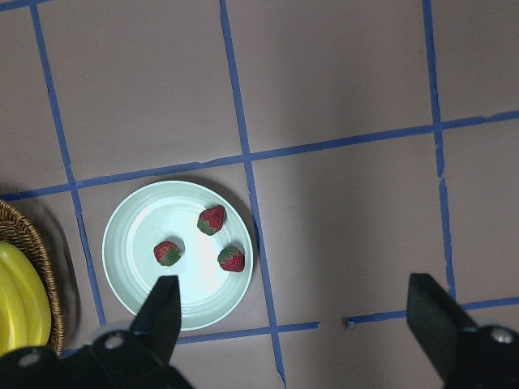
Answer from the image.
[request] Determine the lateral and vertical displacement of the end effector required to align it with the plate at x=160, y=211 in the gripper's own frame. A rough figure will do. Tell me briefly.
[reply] Go 16 centimetres left and 5 centimetres down.
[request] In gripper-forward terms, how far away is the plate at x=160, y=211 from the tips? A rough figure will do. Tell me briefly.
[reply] About 33 centimetres along the axis.
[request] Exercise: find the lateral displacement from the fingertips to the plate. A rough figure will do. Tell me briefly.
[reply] 16 centimetres left, more or less.
